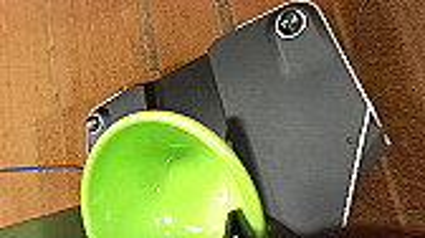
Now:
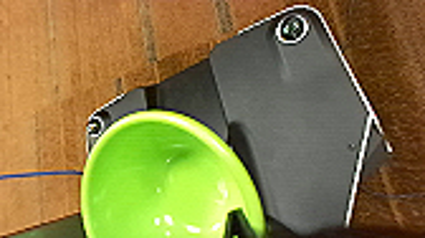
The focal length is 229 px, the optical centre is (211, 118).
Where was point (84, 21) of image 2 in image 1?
[85, 28]
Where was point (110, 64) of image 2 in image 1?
[111, 72]
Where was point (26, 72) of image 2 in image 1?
[26, 79]
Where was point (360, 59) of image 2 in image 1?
[368, 72]
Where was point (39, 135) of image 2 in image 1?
[40, 143]
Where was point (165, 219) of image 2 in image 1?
moved
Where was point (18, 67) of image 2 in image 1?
[18, 73]
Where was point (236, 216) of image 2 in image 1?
on the gripper
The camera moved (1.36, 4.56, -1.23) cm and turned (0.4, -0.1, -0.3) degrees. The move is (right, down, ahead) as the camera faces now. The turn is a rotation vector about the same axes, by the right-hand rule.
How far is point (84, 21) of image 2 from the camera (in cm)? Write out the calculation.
In image 1: (85, 28)
Lens distortion: small
Without the rotation = (85, 28) rotated by (-0.4, 0.1, 0.3) degrees = (86, 29)
Parallax in y = 29 - 21 = 8 px, too small to triangulate
Depth ≈ 112.0 cm
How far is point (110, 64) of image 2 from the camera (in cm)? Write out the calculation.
In image 1: (111, 72)
Lens distortion: small
Without the rotation = (111, 72) rotated by (-0.4, 0.1, 0.3) degrees = (112, 73)
Parallax in y = 73 - 64 = 9 px, too small to triangulate
Depth ≈ 102.2 cm
